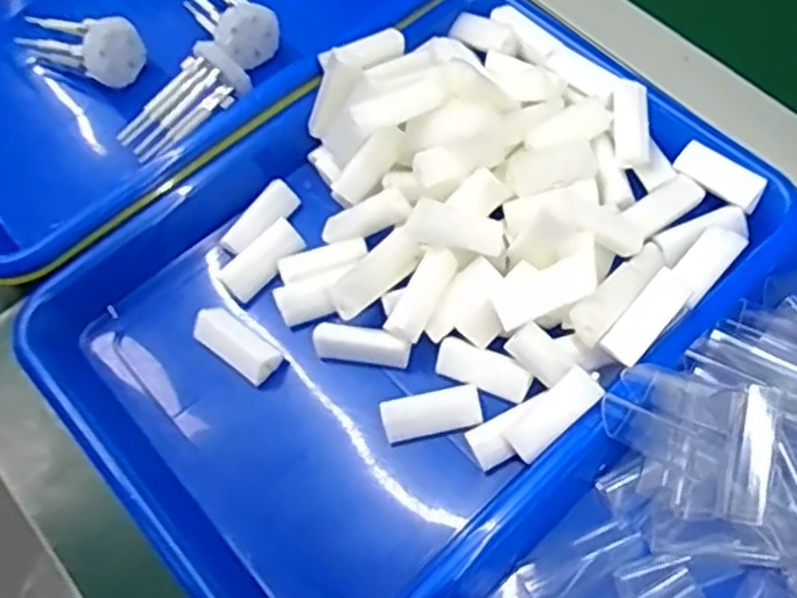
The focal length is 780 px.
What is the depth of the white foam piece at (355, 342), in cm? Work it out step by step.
Opposite edges: (311, 338), (410, 351)
Actual size ≈ 4.9 cm
Apparent size = √((410 - 311)² + (351 - 338)²) = 100 px
Distance from the camera = focal length · actual size / apparent size = 780 · 4.9 / 100 = 38.2 cm
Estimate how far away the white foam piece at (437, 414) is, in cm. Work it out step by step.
Opposite edges: (381, 424), (480, 402)
Actual size ≈ 4.7 cm
Apparent size = √((480 - 381)² + (424 - 402)²) = 101 px
Distance from the camera = focal length · actual size / apparent size = 780 · 4.7 / 101 = 36.3 cm
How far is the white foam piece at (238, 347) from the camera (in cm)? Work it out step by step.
Opposite edges: (197, 313), (273, 373)
Actual size ≈ 4.9 cm
Apparent size = √((273 - 197)² + (373 - 313)²) = 97 px
Distance from the camera = focal length · actual size / apparent size = 780 · 4.9 / 97 = 39.4 cm
